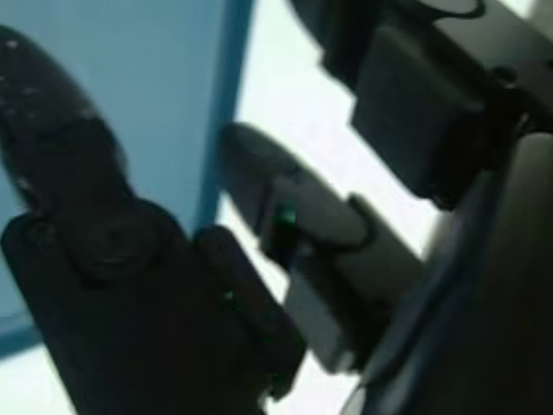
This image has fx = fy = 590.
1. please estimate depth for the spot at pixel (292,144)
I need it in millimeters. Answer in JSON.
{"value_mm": 364}
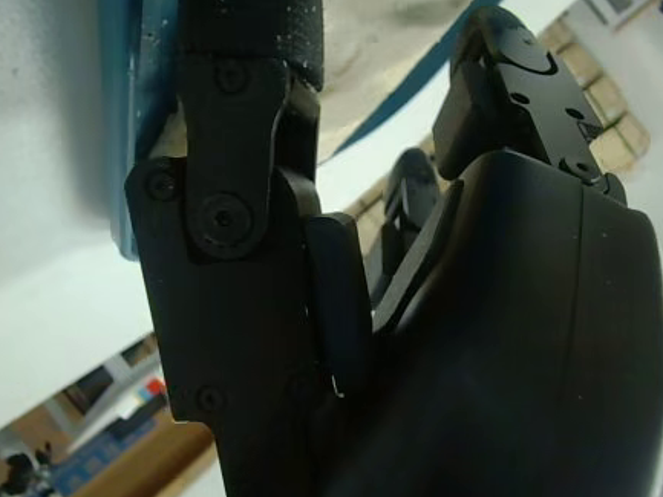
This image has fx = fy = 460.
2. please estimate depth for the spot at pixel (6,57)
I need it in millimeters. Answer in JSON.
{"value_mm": 80}
